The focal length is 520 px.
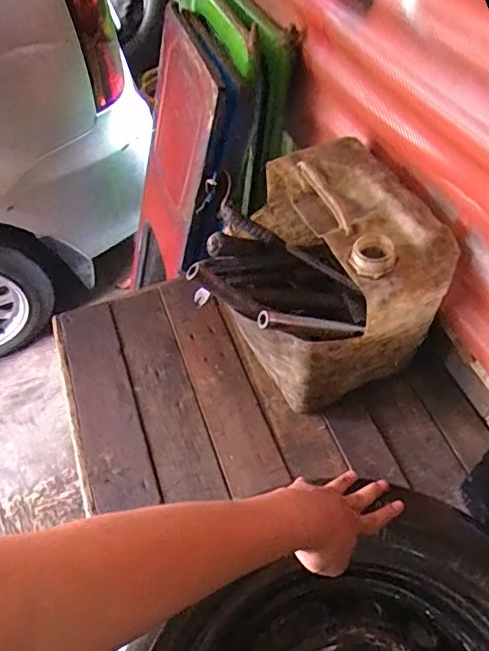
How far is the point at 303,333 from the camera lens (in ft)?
2.389

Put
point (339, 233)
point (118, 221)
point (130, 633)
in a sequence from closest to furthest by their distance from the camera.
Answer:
point (130, 633)
point (339, 233)
point (118, 221)

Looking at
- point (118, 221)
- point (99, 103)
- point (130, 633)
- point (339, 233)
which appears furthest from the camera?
point (118, 221)

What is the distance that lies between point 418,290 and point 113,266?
1.292 meters

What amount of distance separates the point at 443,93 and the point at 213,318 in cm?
52.6

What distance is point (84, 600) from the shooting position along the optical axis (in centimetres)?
27.2

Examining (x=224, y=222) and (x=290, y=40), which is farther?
(x=224, y=222)

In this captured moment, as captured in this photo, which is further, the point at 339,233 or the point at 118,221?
the point at 118,221

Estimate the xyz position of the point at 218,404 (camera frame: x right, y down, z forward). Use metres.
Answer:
(-0.044, 0.131, 0.860)

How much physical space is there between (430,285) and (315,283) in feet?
0.611

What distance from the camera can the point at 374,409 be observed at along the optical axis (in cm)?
85.7

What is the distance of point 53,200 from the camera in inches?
57.39

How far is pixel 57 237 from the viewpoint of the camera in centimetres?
154.6

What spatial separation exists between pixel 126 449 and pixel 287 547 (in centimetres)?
46.1

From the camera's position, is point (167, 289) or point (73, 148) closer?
point (167, 289)

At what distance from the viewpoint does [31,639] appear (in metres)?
0.256

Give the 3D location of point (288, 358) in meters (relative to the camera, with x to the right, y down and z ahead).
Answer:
(0.063, 0.048, 0.749)

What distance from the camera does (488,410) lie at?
831mm

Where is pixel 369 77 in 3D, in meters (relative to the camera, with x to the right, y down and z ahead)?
(0.183, -0.364, 0.765)

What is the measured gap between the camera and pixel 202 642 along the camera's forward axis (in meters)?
0.520

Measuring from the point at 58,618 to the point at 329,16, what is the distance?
0.832 metres

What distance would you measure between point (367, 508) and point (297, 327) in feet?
0.834

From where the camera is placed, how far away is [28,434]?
1624 millimetres
